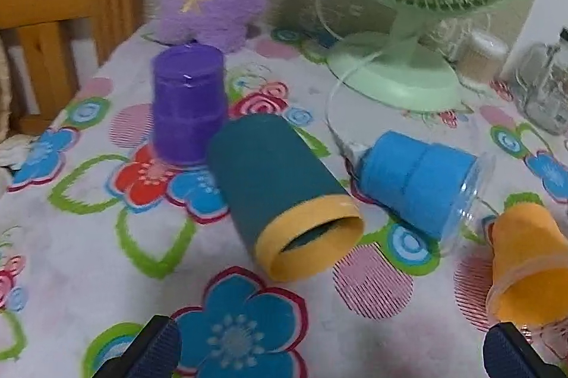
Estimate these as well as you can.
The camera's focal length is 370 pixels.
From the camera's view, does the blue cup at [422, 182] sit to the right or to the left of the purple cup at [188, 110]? right
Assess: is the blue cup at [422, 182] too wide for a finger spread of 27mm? yes
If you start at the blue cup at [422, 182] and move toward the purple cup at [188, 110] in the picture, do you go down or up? up
